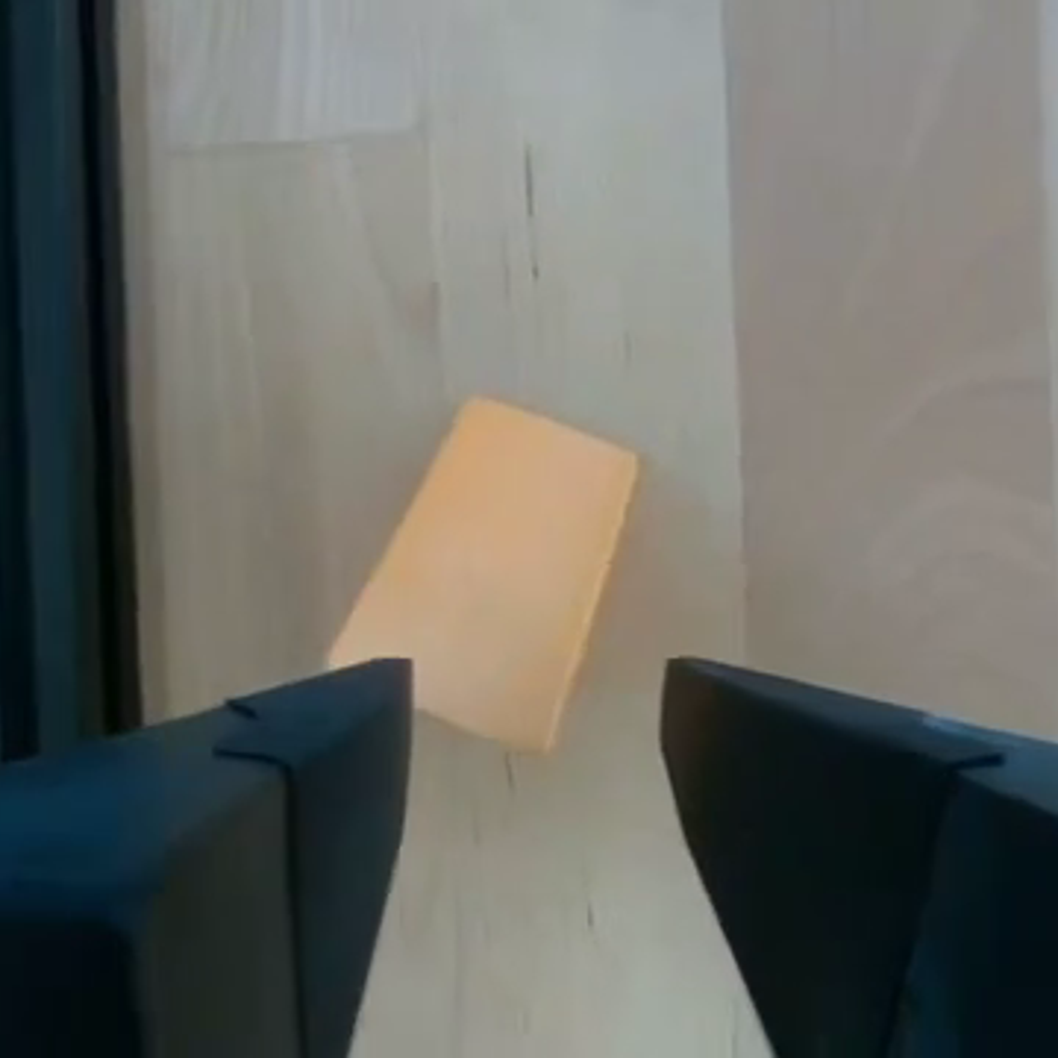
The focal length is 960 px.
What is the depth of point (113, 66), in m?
0.161
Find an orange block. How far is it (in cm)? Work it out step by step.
Pixel: (483, 592)
Opposite edges: (436, 715), (550, 422)
Apparent size = sqrt((550 - 436)**2 + (715 - 422)**2) = 314 px
True size ~ 4.9 cm
Depth = focal length * true size / apparent size = 960 * 4.9 / 314 = 15.0 cm
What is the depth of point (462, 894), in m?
0.153
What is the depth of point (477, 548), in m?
0.149
